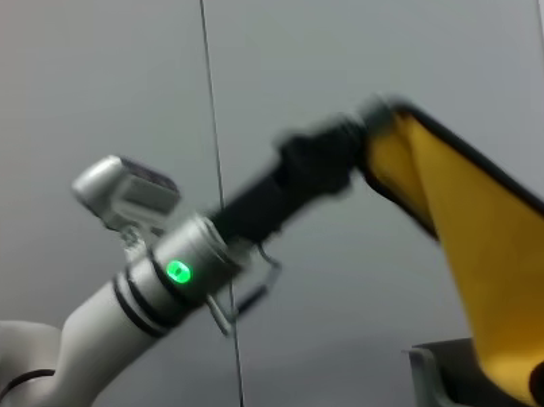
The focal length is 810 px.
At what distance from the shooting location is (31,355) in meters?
0.583

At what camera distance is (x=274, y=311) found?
0.814 m

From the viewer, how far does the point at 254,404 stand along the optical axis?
0.801m

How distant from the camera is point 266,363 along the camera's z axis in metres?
0.808

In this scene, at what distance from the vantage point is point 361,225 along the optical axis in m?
0.843

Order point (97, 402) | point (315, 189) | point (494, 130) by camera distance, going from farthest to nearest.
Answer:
point (494, 130) → point (97, 402) → point (315, 189)

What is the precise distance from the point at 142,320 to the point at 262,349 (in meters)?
0.253

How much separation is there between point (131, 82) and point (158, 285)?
11.25 inches

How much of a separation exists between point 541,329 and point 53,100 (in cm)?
48.9

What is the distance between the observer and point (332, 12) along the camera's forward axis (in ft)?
2.791

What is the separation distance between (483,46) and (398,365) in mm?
361

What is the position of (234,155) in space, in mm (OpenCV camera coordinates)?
(-38, -48, 815)

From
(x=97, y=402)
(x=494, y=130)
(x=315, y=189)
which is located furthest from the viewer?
(x=494, y=130)

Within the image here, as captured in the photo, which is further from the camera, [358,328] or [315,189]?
[358,328]

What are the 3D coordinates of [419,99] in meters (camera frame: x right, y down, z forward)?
(0.158, -0.112, 0.870)

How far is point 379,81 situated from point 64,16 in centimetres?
32.2

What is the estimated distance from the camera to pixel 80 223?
0.774m

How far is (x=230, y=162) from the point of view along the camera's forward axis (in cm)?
81.4

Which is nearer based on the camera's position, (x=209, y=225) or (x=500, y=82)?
(x=209, y=225)

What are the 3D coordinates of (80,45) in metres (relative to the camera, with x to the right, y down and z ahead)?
(-0.180, -0.150, 0.786)

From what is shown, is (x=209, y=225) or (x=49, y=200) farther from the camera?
(x=49, y=200)

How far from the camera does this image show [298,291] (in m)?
0.822

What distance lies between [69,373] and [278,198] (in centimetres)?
19.0
